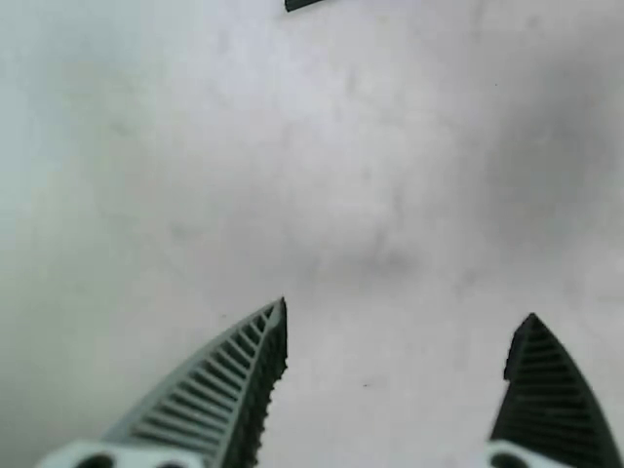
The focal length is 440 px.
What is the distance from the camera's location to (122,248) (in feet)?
0.560

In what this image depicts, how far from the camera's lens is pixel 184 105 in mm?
173

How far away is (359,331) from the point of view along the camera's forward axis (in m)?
0.160

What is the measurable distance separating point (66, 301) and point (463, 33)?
182mm

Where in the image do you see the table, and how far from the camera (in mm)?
[293, 147], 168 mm

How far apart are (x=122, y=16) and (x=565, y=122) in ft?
0.578

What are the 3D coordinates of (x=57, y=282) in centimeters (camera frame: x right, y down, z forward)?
(-9.9, 1.9, 17.2)

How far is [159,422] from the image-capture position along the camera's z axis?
8.2cm

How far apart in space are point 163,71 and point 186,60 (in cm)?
1.0

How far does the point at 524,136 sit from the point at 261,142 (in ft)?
0.318

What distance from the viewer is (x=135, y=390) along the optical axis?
0.543 feet

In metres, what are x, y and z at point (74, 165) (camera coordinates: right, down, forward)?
(-0.094, -0.027, 0.175)

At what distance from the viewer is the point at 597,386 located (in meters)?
0.151

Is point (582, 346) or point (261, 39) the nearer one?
point (582, 346)

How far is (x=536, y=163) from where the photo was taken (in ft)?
0.524

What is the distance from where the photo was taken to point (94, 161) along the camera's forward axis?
0.574 feet
